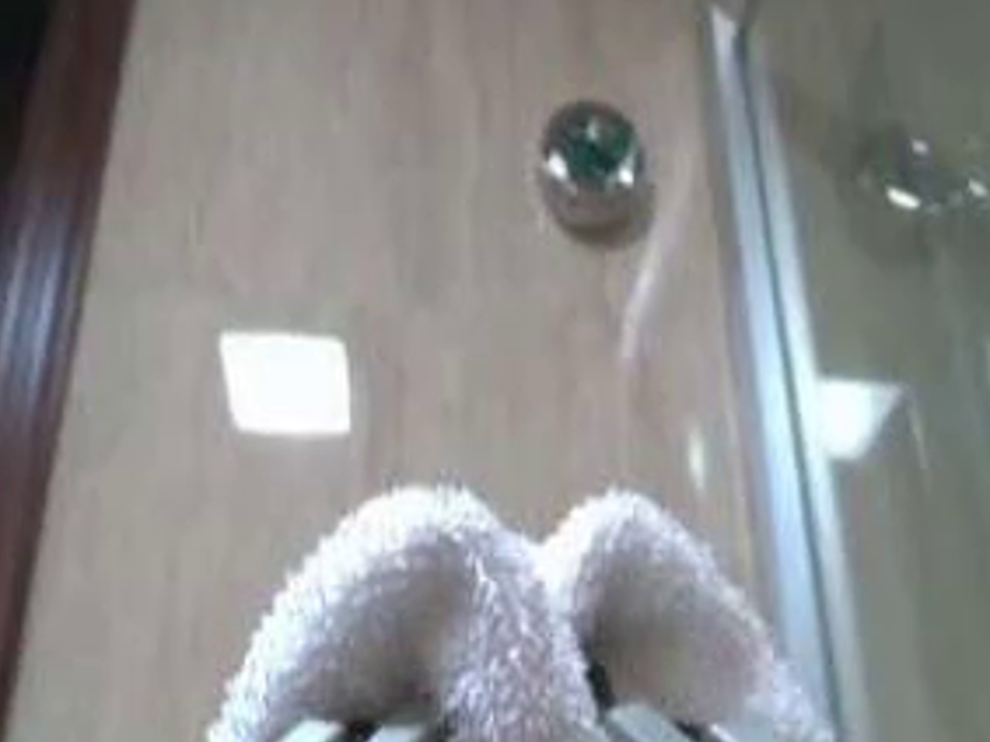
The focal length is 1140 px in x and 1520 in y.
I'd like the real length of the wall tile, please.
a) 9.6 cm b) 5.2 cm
a
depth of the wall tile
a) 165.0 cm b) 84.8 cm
b
